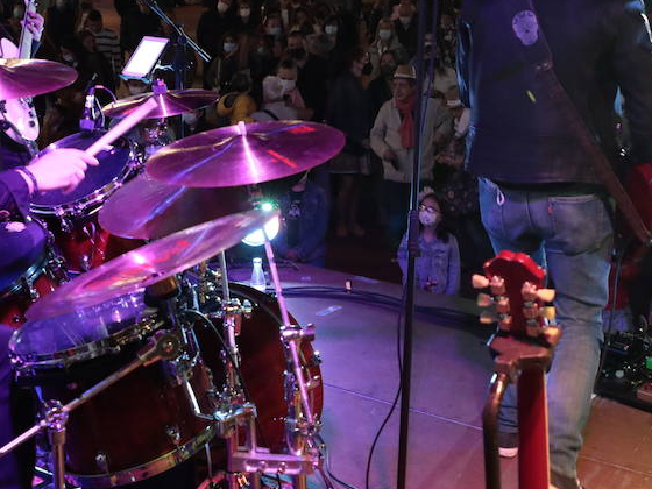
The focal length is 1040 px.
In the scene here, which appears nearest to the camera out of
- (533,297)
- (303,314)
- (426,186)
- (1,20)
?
(533,297)

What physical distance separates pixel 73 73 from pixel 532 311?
8.54ft

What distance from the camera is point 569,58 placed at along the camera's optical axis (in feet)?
10.8

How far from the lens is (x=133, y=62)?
4378 millimetres

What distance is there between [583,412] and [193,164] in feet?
5.21

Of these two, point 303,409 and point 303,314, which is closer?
point 303,409

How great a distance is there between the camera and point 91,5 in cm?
1232

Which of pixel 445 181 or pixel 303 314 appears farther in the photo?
pixel 445 181

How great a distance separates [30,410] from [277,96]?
5692mm

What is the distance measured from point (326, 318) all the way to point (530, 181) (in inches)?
84.6

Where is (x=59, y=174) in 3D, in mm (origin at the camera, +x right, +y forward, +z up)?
(-657, 2569, 174)

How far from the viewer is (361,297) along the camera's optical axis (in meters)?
5.62

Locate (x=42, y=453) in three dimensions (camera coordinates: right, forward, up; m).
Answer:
(-0.96, 3.53, -0.71)

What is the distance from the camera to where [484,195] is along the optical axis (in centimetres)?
364

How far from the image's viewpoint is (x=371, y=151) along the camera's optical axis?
7.93 metres

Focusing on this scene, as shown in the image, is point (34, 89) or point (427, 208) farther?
point (427, 208)

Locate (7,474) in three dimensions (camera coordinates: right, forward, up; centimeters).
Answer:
(-89, 290, -64)

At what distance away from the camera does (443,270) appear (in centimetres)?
601

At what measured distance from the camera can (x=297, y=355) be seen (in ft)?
9.39

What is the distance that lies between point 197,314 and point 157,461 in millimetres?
437

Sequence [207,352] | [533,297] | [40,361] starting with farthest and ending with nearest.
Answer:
[207,352] → [40,361] → [533,297]

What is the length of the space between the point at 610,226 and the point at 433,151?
142 inches

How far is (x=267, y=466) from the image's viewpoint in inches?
111
